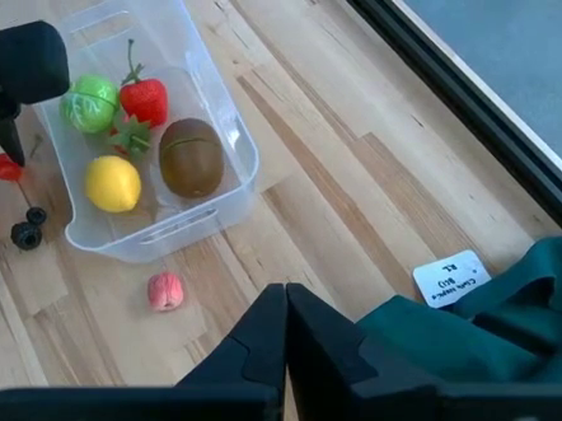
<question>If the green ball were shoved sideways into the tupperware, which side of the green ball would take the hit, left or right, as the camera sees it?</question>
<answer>right</answer>
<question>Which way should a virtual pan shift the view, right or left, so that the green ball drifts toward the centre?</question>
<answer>left</answer>
